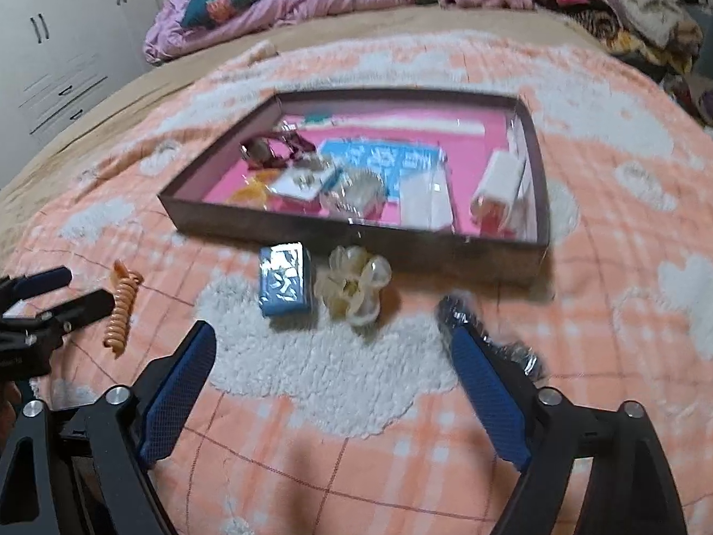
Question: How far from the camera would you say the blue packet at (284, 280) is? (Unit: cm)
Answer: around 20.2 cm

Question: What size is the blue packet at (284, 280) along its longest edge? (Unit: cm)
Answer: around 4.7 cm

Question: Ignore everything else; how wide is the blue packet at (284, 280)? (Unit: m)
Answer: around 0.033 m

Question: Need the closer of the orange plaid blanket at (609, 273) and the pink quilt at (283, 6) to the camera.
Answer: the orange plaid blanket

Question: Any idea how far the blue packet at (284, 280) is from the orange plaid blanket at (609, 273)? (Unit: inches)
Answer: around 8.6 in

